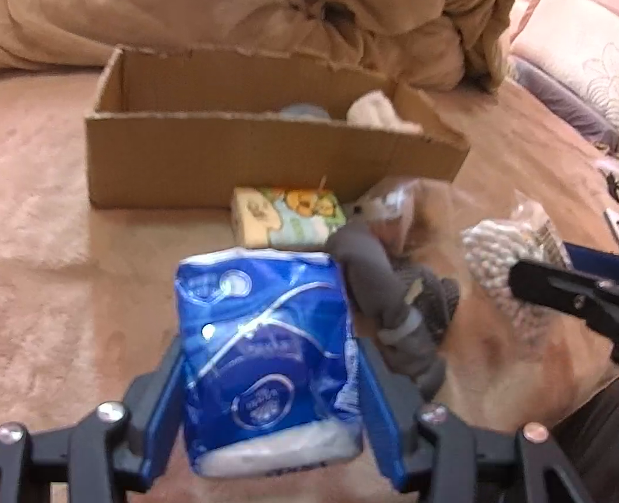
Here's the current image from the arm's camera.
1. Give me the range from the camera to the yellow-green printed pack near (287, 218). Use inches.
7.8 in.
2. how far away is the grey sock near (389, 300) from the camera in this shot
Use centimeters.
17.5 cm.
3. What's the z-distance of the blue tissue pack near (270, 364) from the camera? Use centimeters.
10.2 cm.
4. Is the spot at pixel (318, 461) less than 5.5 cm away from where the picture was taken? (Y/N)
N.
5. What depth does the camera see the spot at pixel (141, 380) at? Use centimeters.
8.6 cm.
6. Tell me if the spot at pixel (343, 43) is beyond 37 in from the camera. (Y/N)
N.
